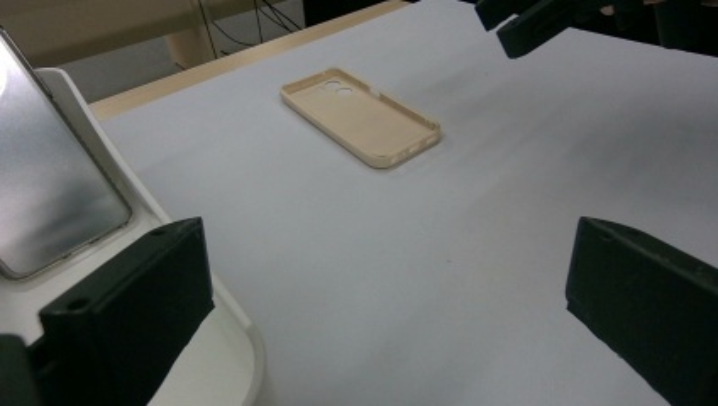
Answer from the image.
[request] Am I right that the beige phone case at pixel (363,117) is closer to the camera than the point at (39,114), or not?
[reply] No
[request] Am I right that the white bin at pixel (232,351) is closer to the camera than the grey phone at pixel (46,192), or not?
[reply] Yes
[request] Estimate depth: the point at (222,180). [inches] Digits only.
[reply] 11.9
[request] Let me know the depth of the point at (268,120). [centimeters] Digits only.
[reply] 36.5
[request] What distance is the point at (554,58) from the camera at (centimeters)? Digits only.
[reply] 44.7
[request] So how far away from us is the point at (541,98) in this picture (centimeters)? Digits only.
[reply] 38.2
